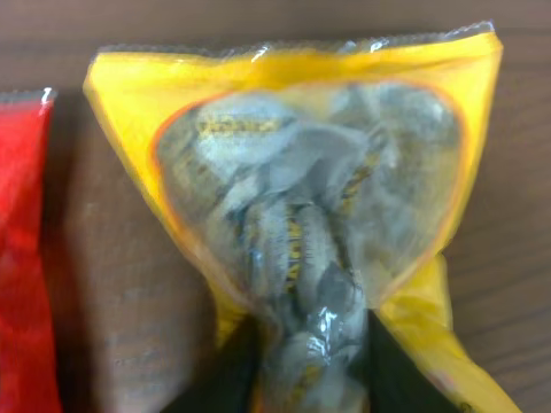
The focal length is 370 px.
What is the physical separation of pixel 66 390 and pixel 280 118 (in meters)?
0.10

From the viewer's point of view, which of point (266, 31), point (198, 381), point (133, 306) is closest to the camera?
point (198, 381)

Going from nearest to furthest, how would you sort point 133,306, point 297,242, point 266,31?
point 297,242 → point 133,306 → point 266,31

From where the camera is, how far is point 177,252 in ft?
0.41

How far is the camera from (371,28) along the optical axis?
0.474 ft

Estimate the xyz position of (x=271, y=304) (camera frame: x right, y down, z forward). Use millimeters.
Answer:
(-1, 23, 87)

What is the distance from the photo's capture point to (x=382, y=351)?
7.1 cm

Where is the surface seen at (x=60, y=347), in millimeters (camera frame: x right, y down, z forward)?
(-66, 43, 119)

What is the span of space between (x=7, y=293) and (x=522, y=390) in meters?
0.15

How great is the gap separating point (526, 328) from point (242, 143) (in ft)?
0.37

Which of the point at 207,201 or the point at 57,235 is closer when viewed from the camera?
the point at 207,201

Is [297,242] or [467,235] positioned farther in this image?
[467,235]

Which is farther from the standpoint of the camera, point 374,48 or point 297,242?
point 374,48

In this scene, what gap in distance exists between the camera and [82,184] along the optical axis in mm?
130

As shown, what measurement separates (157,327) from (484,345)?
0.11 metres

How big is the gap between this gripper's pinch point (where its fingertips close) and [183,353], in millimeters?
44

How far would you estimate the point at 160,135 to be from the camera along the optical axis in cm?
11.6

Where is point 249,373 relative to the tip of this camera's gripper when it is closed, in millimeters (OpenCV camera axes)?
(-12, -1, -19)

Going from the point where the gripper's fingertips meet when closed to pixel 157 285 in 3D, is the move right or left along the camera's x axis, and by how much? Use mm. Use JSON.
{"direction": "left", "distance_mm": 45}

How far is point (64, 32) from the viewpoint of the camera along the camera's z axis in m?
0.14

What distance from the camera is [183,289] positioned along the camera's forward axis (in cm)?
12.3

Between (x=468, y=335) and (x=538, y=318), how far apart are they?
0.03 meters

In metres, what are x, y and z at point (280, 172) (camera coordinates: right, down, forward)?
(0.002, -0.009, 0.103)

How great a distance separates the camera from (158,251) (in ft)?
0.41

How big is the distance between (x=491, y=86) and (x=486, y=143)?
2.5 cm

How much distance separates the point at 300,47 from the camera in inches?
5.58

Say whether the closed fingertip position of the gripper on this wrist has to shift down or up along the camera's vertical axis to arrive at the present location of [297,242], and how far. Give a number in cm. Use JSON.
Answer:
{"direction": "up", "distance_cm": 2.5}
